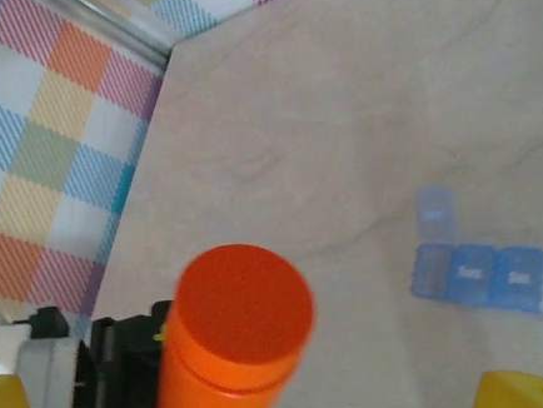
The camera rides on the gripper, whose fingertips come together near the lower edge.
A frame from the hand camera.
fingertip approach distance the orange bottle (mm) = 63
